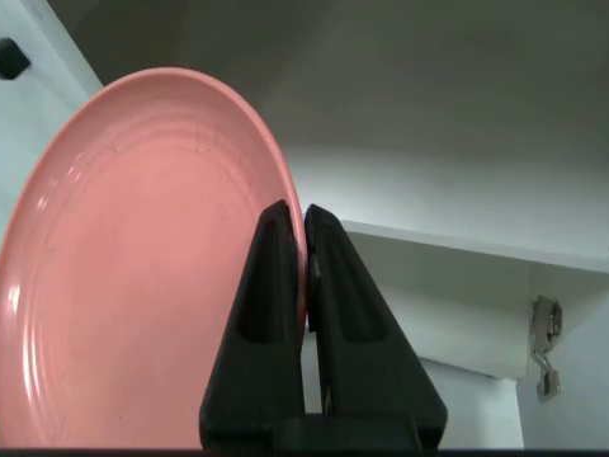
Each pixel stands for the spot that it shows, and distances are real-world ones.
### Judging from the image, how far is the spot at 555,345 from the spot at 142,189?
42.0 cm.

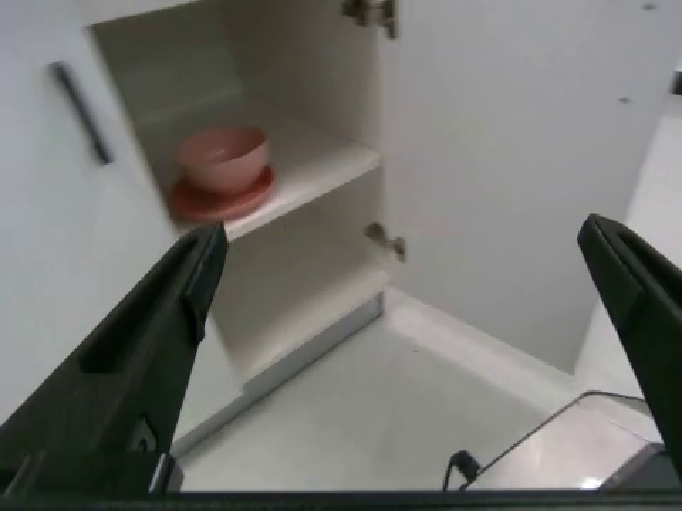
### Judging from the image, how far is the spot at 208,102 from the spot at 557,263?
78.5 cm.

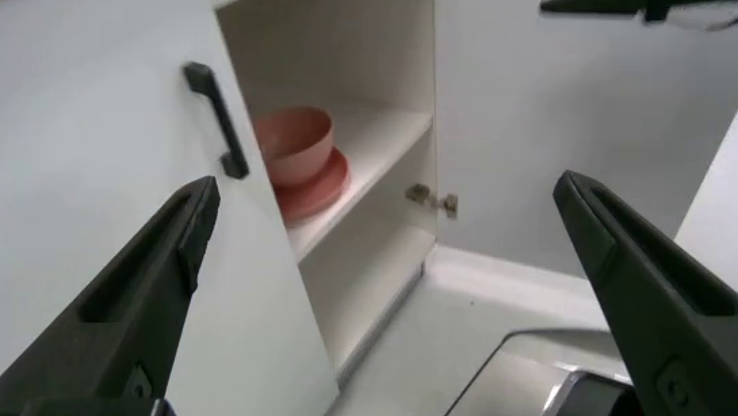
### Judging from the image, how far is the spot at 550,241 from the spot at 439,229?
20.9 cm.

